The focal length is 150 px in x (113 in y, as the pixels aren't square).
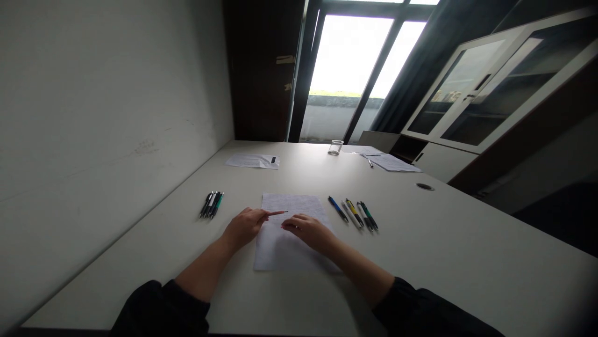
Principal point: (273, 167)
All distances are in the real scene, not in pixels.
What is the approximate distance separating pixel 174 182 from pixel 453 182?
7.183ft

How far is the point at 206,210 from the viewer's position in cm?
46.1

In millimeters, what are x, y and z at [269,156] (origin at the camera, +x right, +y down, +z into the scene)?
(-23, -86, 887)

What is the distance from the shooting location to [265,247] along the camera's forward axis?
0.353 m

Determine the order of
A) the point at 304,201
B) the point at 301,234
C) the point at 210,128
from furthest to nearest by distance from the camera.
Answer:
the point at 210,128, the point at 304,201, the point at 301,234

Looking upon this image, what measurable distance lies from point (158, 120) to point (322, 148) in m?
0.974

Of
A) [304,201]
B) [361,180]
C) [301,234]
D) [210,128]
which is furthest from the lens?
[210,128]

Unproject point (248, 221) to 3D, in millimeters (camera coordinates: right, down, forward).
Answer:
(-58, 169, 346)

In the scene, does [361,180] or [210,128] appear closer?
[361,180]

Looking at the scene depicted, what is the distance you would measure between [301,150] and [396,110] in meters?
1.710

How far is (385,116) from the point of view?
1.845 meters

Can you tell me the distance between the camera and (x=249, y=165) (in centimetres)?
77.1

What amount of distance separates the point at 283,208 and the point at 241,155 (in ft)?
1.828

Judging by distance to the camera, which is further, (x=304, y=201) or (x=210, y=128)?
(x=210, y=128)

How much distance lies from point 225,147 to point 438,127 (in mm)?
2030

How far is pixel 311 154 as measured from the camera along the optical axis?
985mm

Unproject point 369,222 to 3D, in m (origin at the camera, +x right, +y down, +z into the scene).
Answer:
(0.288, 0.219, 0.436)

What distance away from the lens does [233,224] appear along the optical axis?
347 mm

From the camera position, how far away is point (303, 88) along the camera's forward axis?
5.781ft

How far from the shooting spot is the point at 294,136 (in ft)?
7.180

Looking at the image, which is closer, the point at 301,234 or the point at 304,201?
the point at 301,234

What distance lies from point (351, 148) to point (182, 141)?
111.5 centimetres

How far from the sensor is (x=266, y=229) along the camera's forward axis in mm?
402
